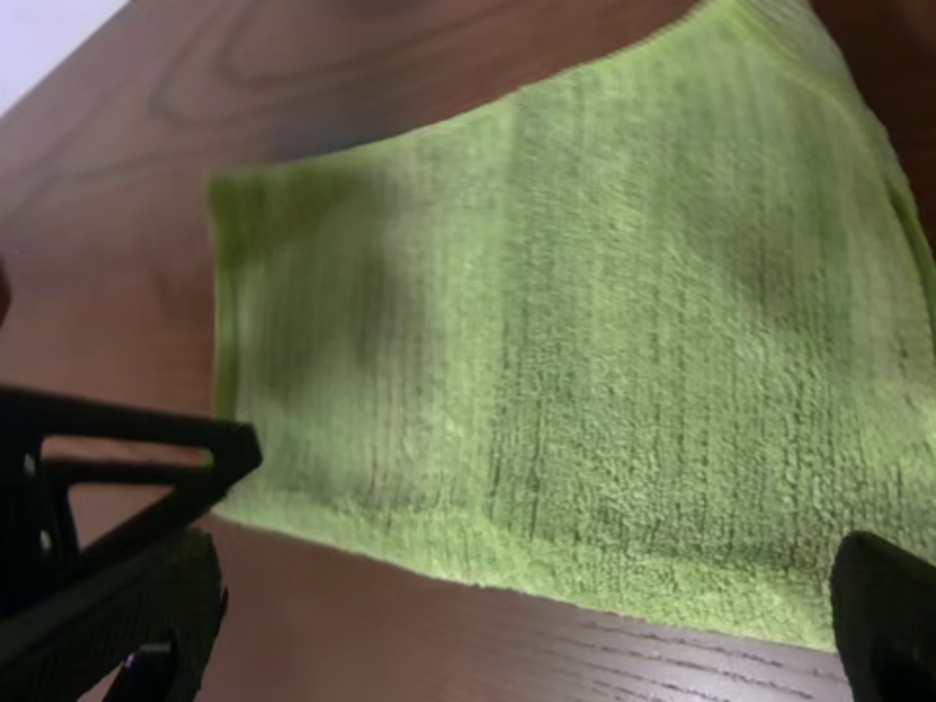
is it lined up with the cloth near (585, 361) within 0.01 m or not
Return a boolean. false
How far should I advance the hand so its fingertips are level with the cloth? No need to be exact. roughly 0.10 m
